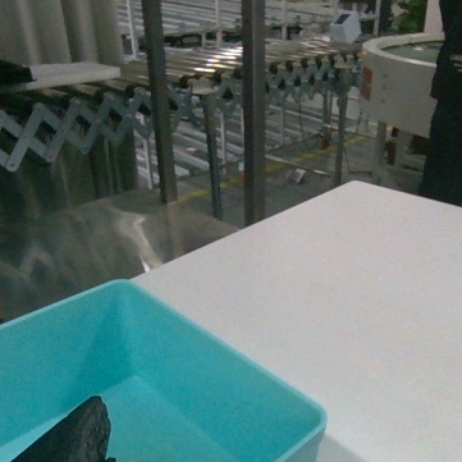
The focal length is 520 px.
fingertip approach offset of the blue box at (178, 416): 25.2 centimeters
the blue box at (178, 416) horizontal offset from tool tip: 9.5 centimeters to the left
